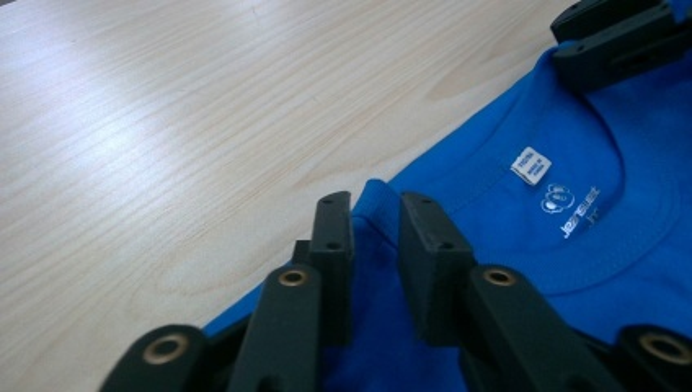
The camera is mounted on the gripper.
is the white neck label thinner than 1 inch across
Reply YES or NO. YES.
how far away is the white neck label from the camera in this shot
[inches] ~6 inches.
